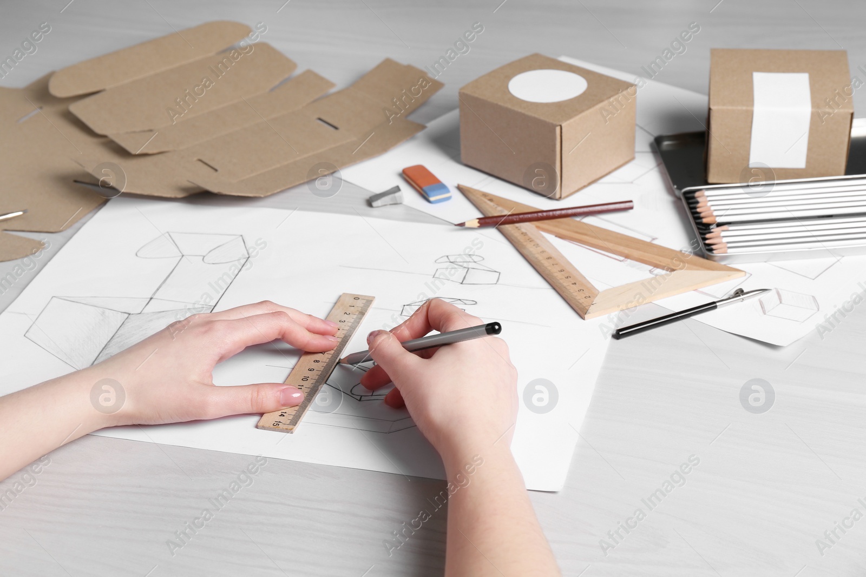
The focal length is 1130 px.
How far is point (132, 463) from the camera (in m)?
0.87
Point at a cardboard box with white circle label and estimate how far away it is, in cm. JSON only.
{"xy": [546, 125], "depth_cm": 106.8}
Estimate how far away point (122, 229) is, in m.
1.13
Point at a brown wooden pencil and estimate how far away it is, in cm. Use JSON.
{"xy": [548, 214], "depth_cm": 107.5}
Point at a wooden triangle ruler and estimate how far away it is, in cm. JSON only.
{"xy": [605, 241], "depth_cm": 104.8}
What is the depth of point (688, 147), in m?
1.18
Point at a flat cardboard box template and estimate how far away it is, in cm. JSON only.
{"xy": [282, 139], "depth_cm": 120.9}
